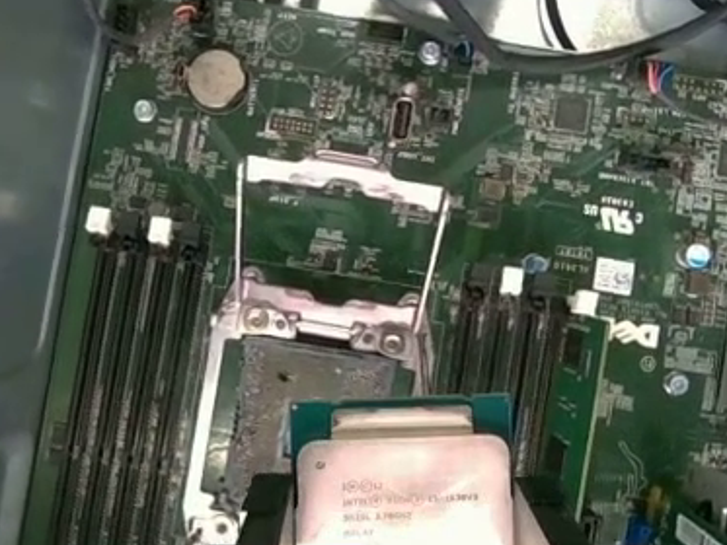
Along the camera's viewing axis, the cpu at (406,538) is 16 cm out.
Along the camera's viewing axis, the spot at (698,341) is 27 cm out.
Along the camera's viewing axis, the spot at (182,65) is 26 cm out.
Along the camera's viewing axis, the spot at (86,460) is 27 cm out.
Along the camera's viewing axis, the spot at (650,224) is 26 cm out.
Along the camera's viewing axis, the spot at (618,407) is 27 cm out.
